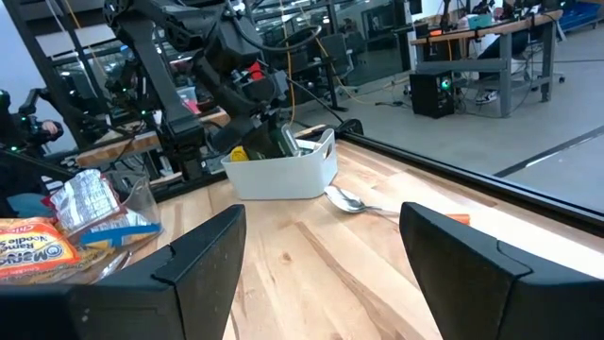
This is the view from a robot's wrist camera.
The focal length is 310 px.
Q: Does the gap between the lens and the surface at 233,80 exceed 0.7 m?
A: No.
Q: The surface at 496,311 vs the surface at 226,84: is the first one nearer the camera?
A: Yes.
Q: Work out how far the surface at 74,138 is from the camera's viewpoint.
A: 1.847 m.
Q: How far away from the viewer does the surface at 348,289 sit?
A: 0.326 m.
Q: Estimate the real-world distance between the surface at 526,62 and the surface at 226,84.
A: 3.687 m.
Q: What's the spatial distance between the surface at 233,80 and the surface at 348,289?
A: 0.339 m.
